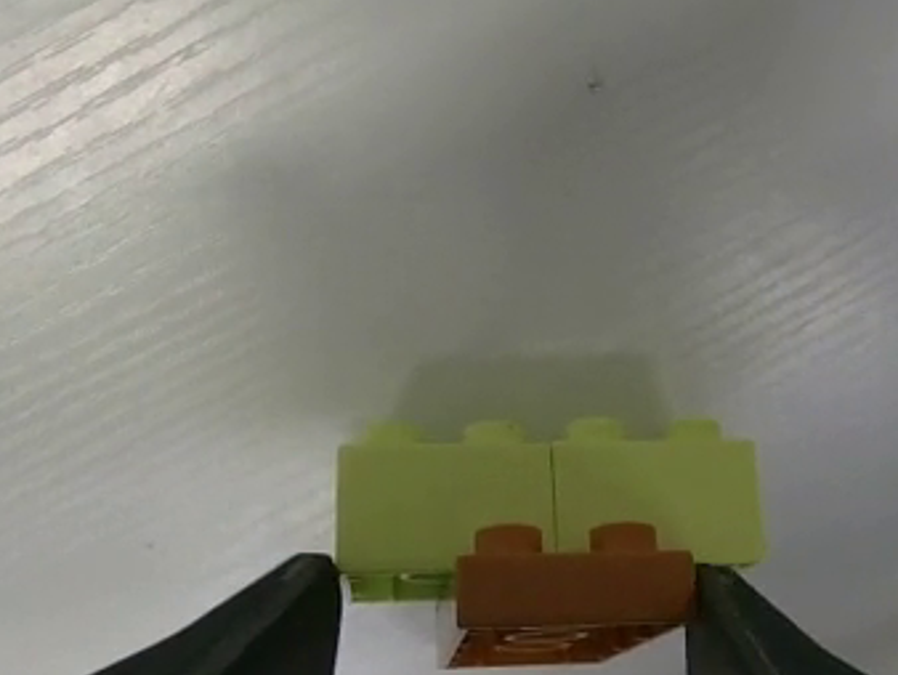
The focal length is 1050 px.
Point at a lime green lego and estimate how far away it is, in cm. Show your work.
Location: (692, 482)
Opposite edges: (556, 492), (758, 492)
Apparent size = 758 − 556 = 202 px
Real size ≈ 3.0 cm
Depth = focal length × real size ÷ apparent size = 1050 × 3.0 ÷ 202 = 15.6 cm
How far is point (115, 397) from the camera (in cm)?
16.8
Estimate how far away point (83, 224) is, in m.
0.156
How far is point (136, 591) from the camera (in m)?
0.182
